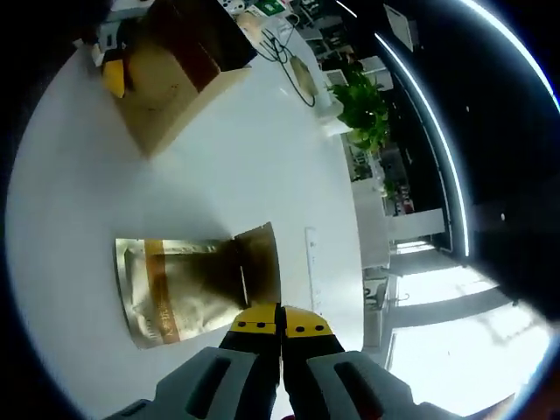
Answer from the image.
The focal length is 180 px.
Is the surface at (297, 80) out past 0.3 m from the camera? Format: JSON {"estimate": true}
Checking: how far is the surface at (422, 224) from my camera right now (m)? Format: JSON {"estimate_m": 4.079}
For this image, determine the depth of the surface at (213, 168). Measure in m. Format: JSON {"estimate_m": 0.251}
which one closer to camera, the surface at (418, 247) or the surface at (132, 263)? Format: JSON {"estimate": "surface at (132, 263)"}
Tell me the distance from the viewpoint to the surface at (152, 182). Measure in m. Format: JSON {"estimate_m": 0.170}
What is the distance between the camera and the surface at (432, 266) (m)? Format: JSON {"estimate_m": 3.263}
